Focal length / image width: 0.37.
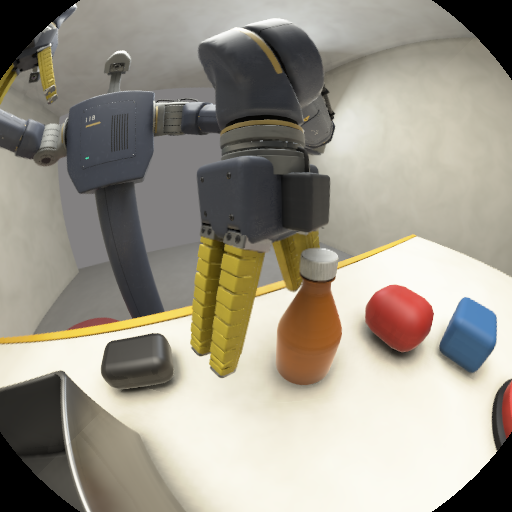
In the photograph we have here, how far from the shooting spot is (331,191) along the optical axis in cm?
256.4

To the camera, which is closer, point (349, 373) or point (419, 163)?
point (349, 373)

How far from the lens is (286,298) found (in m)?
0.344

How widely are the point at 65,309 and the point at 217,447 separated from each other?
2.633 metres

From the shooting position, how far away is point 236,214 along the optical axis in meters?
0.101

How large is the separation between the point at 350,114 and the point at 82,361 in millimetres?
3035

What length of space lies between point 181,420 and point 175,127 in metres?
0.700

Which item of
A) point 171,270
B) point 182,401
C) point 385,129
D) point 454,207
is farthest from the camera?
point 171,270

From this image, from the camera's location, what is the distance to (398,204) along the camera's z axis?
163.7cm

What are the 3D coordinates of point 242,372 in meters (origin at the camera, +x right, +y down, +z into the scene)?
(-0.017, 0.144, 0.200)

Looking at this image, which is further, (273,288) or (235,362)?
(273,288)

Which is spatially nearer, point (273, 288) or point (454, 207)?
point (273, 288)

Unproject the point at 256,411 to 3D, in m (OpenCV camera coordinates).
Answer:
(0.001, 0.164, 0.149)

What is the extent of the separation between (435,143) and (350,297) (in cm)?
208.7

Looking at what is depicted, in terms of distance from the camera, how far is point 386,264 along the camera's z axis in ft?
1.446

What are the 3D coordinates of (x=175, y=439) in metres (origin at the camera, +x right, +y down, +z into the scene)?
(-0.081, 0.184, 0.110)

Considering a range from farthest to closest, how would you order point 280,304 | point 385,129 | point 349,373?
point 385,129 → point 280,304 → point 349,373

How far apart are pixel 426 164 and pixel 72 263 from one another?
5.118 meters

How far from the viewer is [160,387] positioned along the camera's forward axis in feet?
0.555

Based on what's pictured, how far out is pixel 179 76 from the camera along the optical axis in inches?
67.60

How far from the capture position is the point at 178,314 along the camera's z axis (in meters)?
0.301

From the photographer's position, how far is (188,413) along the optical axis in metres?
0.142

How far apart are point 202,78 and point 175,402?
3538 mm
